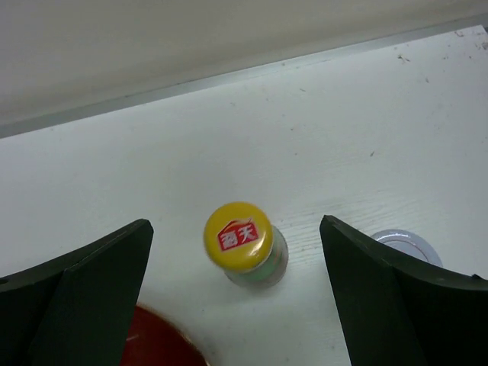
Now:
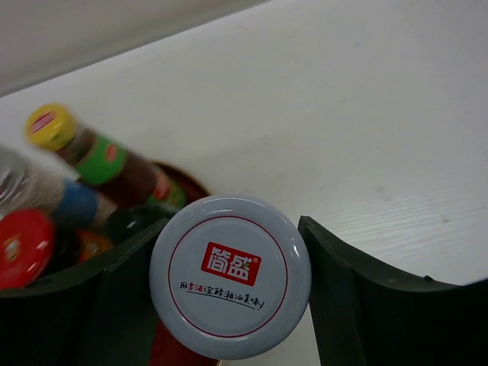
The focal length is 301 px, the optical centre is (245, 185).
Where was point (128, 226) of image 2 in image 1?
moved
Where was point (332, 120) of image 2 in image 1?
hidden
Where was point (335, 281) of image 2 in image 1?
on the gripper
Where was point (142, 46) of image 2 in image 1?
[117, 107]
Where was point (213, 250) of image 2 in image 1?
moved
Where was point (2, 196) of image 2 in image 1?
out of view
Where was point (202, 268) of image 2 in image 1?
moved
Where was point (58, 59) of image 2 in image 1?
[3, 111]
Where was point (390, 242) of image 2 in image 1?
out of view
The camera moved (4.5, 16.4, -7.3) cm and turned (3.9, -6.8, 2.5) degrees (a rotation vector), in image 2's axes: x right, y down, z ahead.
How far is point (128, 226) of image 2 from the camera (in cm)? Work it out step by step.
Same point in image 1: it moved, so can't triangulate
Depth ≈ 22.0 cm
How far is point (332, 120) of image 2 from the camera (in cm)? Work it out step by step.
Same point in image 1: hidden, so can't triangulate
Depth ≈ 36.1 cm
